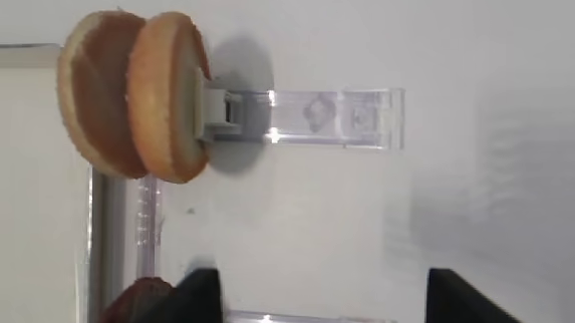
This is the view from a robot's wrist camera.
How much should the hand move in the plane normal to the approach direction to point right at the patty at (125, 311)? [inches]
It's 4.1 inches left and 3.2 inches down in the gripper's frame.
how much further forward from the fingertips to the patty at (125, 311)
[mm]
Roughly 117 millimeters.
